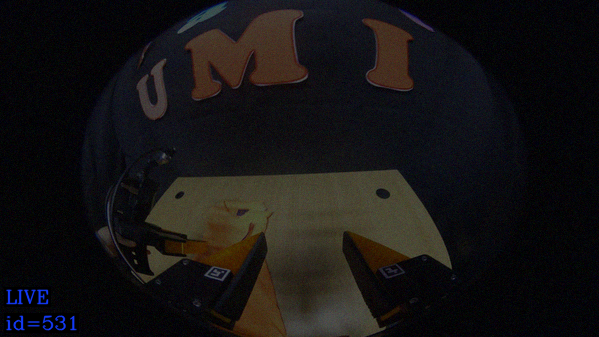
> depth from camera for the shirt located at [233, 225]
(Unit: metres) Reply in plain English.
0.388 metres.
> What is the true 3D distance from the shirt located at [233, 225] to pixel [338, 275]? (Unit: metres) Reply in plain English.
They're about 0.327 metres apart.
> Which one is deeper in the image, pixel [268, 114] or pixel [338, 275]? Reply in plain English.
Probably pixel [268, 114].
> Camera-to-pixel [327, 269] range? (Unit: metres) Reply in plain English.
Roughly 0.277 metres.
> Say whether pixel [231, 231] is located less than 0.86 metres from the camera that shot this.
yes
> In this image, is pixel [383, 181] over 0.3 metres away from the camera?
yes
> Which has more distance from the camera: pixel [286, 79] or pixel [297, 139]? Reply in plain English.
That's pixel [297, 139].
